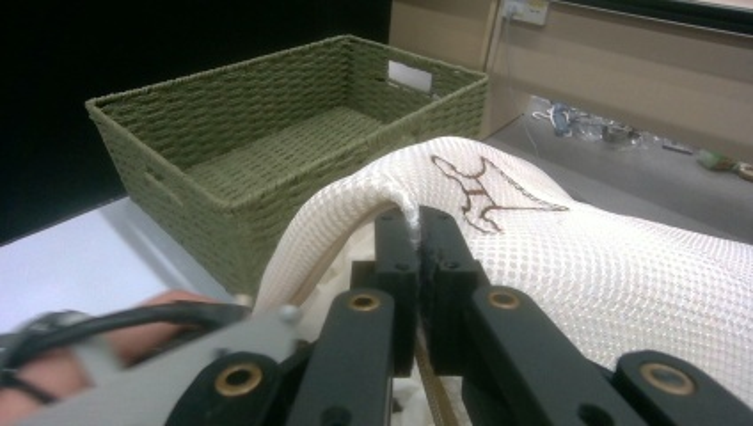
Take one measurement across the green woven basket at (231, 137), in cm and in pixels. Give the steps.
Actual size ~ 40.5 cm
Edge pixels: (140, 205), (479, 119)
Size in pixels = sqrt((479 - 140)**2 + (205 - 119)**2) = 350 px
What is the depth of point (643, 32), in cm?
118.4
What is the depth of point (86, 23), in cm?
69.9
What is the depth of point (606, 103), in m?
1.33
